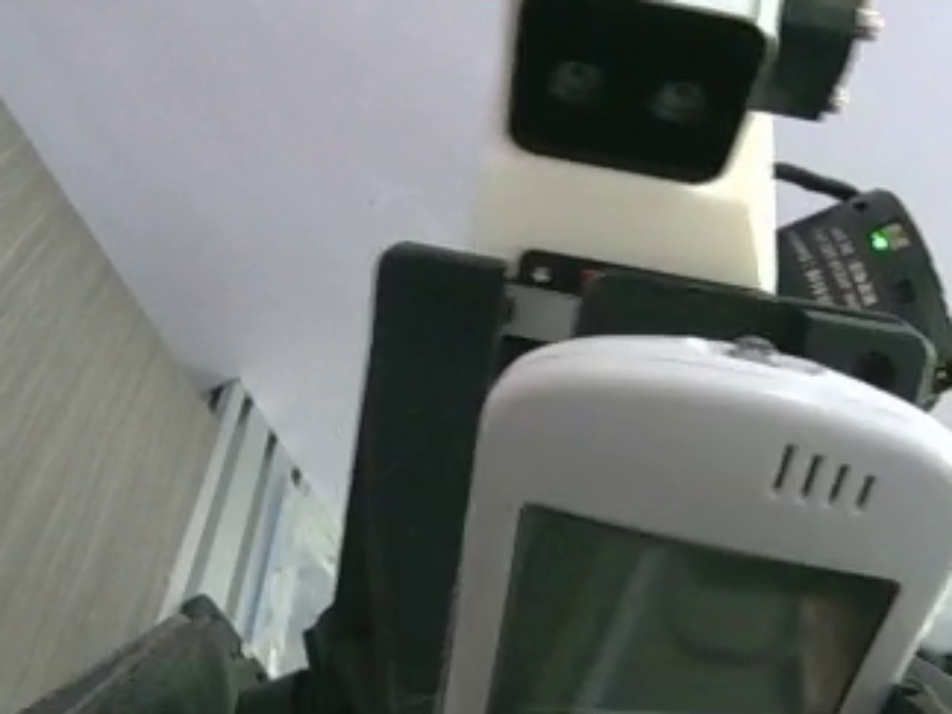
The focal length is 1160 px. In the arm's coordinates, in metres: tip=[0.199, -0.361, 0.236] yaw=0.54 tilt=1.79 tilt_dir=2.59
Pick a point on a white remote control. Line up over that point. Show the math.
White remote control: at (712, 539)
Where the gripper would land: left of the picture
Error right in the picture ≈ -0.017 m (measured parallel to the ground, though from here the point appears right of the landing spot)
Error up in the picture ≈ -0.035 m
Picture right, in the arm's axes = (cos(yaw), sin(yaw)) = (cos(0.54), sin(0.54)) = (0.858, 0.514)
Picture up, in the arm's axes = (-sin(yaw), cos(yaw)) = (-0.514, 0.858)
Move = error right × picture right + error up × picture up = -0.017 × (0.858, 0.514) + (-0.035) × (-0.514, 0.858) = (0.003, -0.039) m
Goal = tip + move = (0.199, -0.361) + (0.003, -0.039) = (0.202, -0.400) m
Length of the move = √(0.003² + (-0.039)²) = 0.039 m
Lined up to begin with (within 0.02 m)? 0.039 ≥ 0.02, so no
